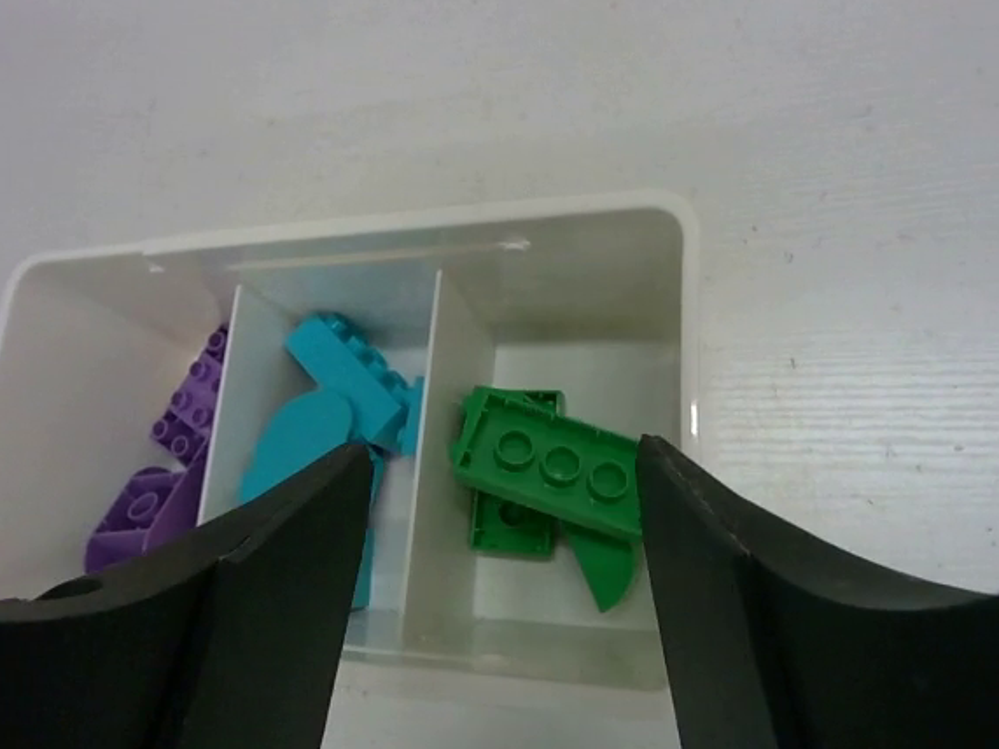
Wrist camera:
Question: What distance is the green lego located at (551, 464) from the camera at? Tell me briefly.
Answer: It's 23.0 centimeters away.

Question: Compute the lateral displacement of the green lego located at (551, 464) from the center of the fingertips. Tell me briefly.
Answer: Roughly 1.4 centimeters to the right.

